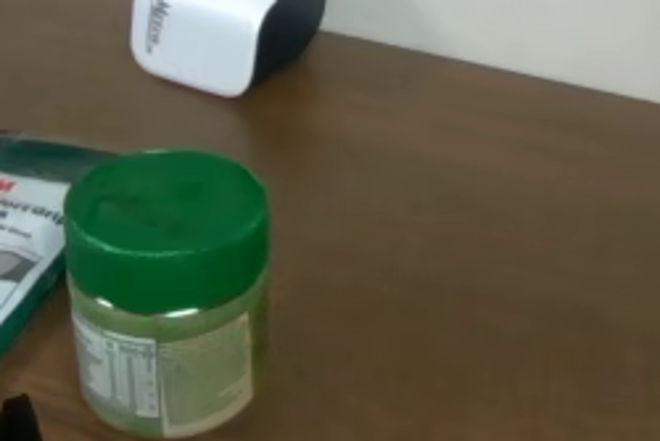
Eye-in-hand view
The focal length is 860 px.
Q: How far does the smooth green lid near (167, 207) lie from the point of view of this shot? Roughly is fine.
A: 28 centimetres.
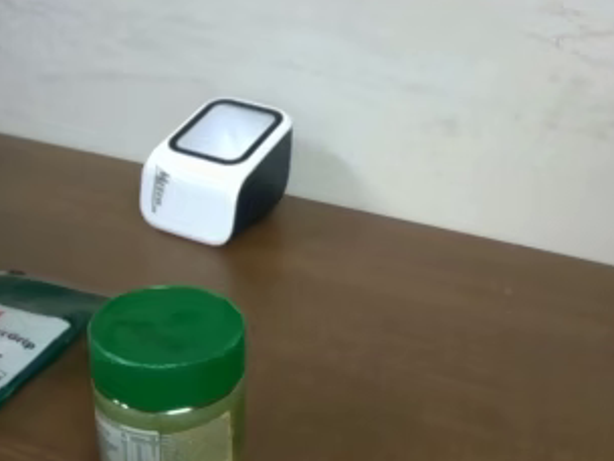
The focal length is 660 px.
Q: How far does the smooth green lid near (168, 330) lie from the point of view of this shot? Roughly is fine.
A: 28 centimetres.
